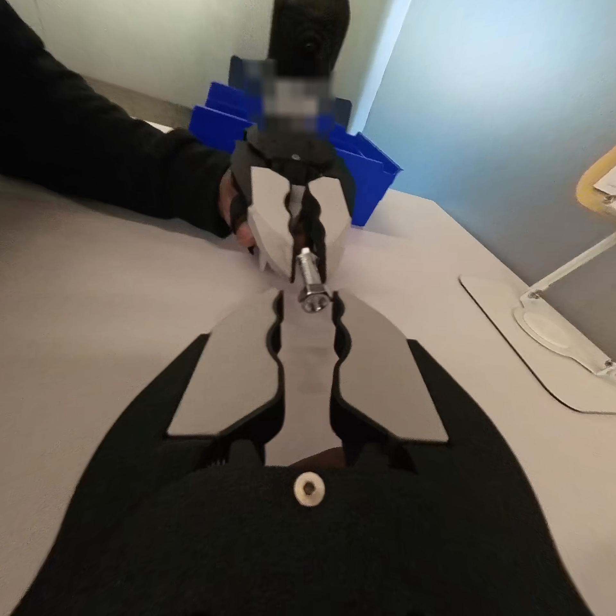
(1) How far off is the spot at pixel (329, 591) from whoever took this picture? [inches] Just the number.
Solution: 1.5
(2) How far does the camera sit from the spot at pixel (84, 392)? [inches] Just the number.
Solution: 6.0
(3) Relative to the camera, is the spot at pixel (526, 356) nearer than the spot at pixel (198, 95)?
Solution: yep
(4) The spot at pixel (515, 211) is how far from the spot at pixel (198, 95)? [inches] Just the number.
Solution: 46.4
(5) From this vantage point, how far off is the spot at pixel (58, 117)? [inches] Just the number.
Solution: 9.2
